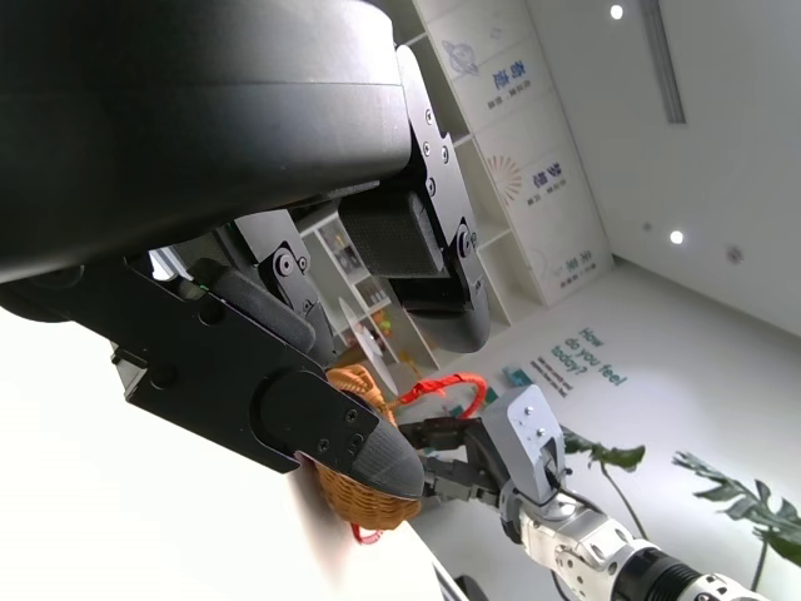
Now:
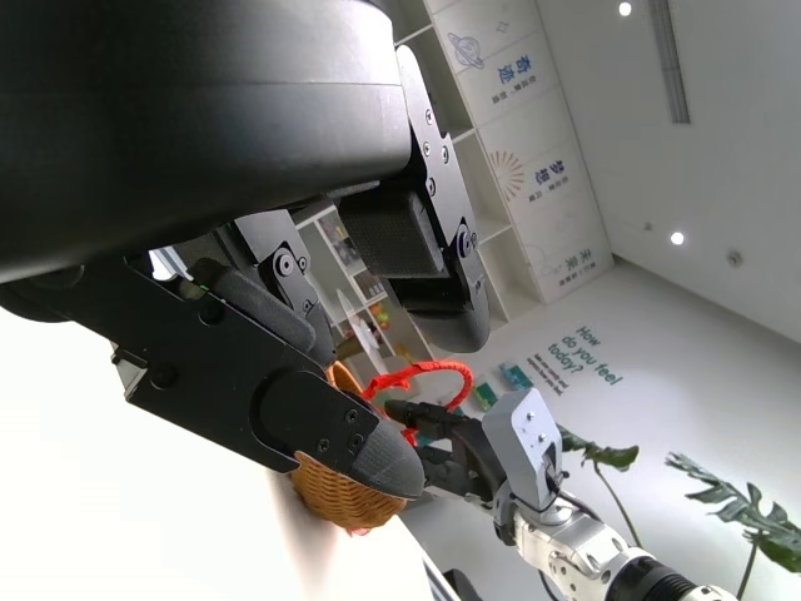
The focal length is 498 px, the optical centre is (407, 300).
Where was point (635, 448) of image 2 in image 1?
[641, 448]
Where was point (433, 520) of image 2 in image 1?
[444, 527]
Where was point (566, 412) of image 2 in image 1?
[571, 414]
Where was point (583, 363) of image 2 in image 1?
[587, 365]
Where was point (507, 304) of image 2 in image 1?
[509, 308]
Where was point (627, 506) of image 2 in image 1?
[636, 507]
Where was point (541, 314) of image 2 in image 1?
[543, 317]
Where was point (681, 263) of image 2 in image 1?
[681, 262]
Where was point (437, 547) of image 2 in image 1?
[447, 553]
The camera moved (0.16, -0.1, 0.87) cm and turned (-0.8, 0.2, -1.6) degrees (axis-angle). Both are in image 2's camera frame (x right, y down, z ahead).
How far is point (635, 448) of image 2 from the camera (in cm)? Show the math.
In image 1: (641, 448)
Lens distortion: small
With the camera's turn undone = (641, 448) rotated by (0.8, -0.2, 1.6) degrees = (634, 447)
Parallax in x = 634 - 635 = -1 px, too small to triangulate
Depth ≈ 198.4 cm
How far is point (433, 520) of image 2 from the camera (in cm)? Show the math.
In image 1: (444, 527)
Lens distortion: small
With the camera's turn undone = (444, 527) rotated by (0.8, -0.2, 1.6) degrees = (436, 520)
Parallax in x = 436 - 433 = 3 px, too small to triangulate
Depth ≈ 312.5 cm
